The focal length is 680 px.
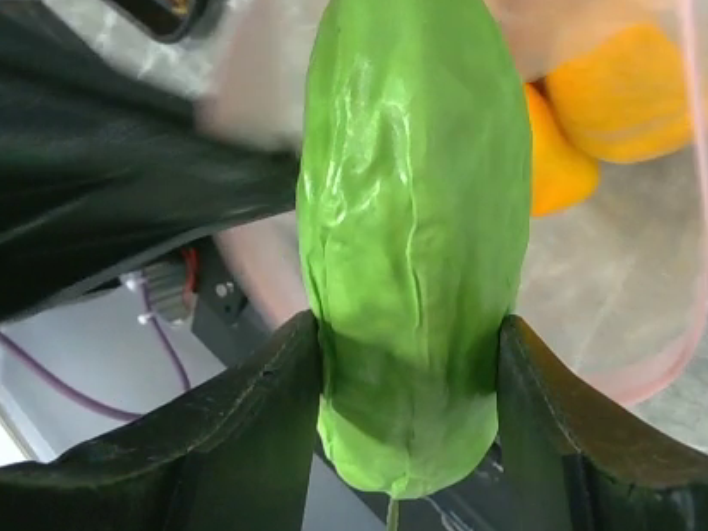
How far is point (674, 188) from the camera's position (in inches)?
11.91

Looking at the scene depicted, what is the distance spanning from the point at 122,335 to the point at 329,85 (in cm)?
62.3

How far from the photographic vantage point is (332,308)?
130 millimetres

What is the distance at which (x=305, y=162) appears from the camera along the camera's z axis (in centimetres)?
12.5

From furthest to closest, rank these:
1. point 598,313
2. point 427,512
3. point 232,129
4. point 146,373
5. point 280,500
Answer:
1. point 146,373
2. point 427,512
3. point 598,313
4. point 232,129
5. point 280,500

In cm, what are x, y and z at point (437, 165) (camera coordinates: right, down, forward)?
(1.4, -1.7, 11.1)

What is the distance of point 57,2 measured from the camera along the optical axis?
63.2 cm

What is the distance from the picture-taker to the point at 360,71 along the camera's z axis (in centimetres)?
11.1

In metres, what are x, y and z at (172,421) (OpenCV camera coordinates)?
(-0.023, 0.020, 0.089)

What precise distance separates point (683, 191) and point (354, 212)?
0.24 metres

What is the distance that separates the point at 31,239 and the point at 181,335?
1.578 ft

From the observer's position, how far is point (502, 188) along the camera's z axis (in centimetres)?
12.1

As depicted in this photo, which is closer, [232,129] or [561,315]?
[232,129]

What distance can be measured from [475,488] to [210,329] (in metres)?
0.26

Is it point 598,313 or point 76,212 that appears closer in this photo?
point 76,212

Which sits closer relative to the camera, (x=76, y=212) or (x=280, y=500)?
(x=280, y=500)

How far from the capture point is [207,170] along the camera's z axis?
0.14 meters

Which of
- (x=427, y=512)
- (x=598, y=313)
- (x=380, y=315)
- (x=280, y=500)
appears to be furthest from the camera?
(x=427, y=512)

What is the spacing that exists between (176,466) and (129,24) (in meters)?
0.56

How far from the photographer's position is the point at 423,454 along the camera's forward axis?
0.456ft

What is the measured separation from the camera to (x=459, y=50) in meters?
0.11

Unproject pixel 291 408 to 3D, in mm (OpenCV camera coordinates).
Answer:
(-9, 22, 107)
